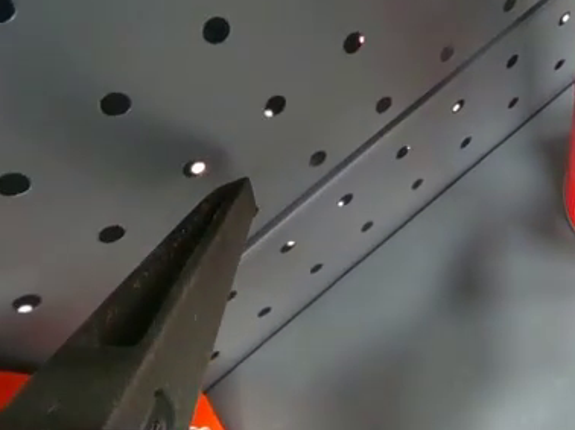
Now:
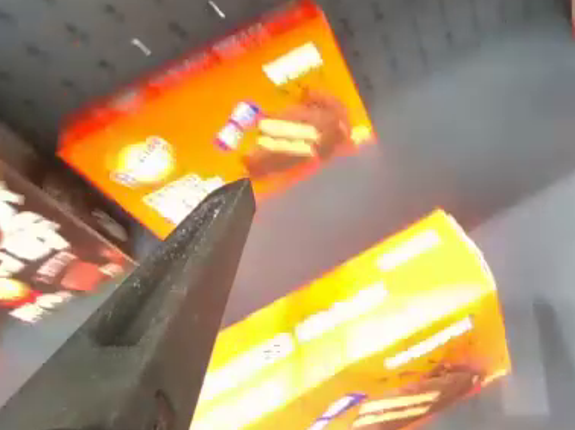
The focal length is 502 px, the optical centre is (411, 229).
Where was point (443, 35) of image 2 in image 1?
[355, 225]
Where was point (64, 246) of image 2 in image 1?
out of view
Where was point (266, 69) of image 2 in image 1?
out of view
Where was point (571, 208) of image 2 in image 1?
out of view
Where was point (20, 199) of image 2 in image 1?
out of view
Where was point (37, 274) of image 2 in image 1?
out of view
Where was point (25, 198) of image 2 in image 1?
out of view
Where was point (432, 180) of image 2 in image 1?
out of view
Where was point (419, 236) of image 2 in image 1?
out of view
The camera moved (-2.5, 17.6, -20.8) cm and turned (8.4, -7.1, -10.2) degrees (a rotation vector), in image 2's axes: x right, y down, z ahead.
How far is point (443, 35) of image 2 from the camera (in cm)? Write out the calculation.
Match in image 1: (355, 225)
Lens distortion: small
With the camera's turn undone = (355, 225) rotated by (-8.4, 7.1, 10.2) degrees = (412, 294)
Disparity in y = 294 − 35 = 259 px
Pixels from centre = 294 − 229 = 65 px
Depth = (focal length × move down − pixels from centre × move ahead) / disparity = (502 × 17.6 − 65 × (-20.8)) / 259 = (8835.2 − (-1352)) / 259 = 10187.2 / 259 = 39.3 cm
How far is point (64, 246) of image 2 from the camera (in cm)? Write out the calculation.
Match in image 1: out of view, so can't triangulate
Depth by eye ≈ 32.4 cm
